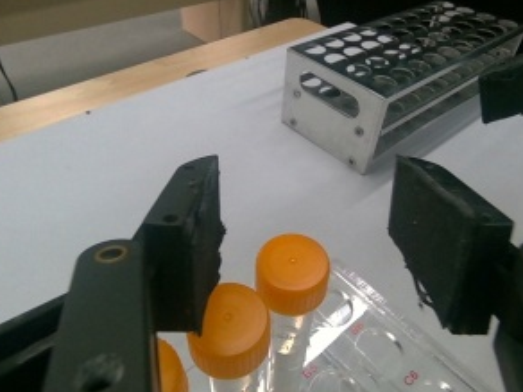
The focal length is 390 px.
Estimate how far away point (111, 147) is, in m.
0.337
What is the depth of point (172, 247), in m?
0.073
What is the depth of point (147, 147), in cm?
33.9
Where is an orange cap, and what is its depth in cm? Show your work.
Location: (291, 258)
Opposite edges: (292, 235), (292, 315)
Apparent span = 315 − 235 = 80 px
True span ≈ 2.2 cm
Distance from the camera = focal length × true span ÷ apparent span = 390 × 2.2 ÷ 80 = 10.7 cm
